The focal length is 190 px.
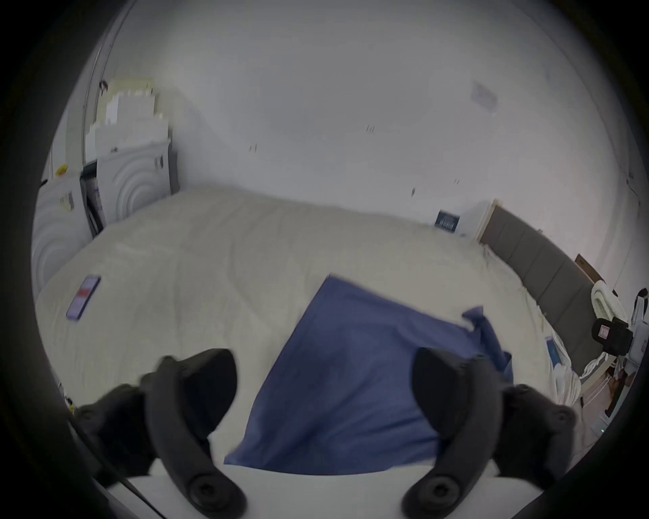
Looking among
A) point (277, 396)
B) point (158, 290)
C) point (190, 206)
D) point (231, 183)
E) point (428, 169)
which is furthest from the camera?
point (231, 183)

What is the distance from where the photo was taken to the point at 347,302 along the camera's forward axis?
445 millimetres

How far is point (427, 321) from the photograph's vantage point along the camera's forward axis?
0.427 m

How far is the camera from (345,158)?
96.4 centimetres

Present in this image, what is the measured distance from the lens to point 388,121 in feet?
2.708

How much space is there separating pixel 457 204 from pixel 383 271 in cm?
91.0

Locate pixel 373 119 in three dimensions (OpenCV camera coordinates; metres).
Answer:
(0.260, -0.757, 0.827)

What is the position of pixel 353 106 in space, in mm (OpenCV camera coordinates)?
(148, -814, 800)

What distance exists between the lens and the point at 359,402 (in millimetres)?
259

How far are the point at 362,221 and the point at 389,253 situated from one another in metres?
0.277

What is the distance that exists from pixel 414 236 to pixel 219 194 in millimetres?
1059

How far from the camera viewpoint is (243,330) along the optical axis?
0.334 meters

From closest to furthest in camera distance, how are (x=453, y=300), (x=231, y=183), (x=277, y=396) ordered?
(x=277, y=396), (x=453, y=300), (x=231, y=183)

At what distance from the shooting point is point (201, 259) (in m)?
0.468

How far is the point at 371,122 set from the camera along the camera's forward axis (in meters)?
0.839

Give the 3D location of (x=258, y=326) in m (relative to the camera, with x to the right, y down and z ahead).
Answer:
(-0.131, 0.132, 0.349)

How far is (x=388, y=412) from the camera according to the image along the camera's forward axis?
0.805ft

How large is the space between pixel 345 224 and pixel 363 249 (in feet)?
0.677

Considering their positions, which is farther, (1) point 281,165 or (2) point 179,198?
(1) point 281,165

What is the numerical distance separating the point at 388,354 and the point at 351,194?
927 mm

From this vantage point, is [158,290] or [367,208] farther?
[367,208]

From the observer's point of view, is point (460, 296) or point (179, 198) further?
point (179, 198)

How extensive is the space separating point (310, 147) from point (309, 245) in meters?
0.659
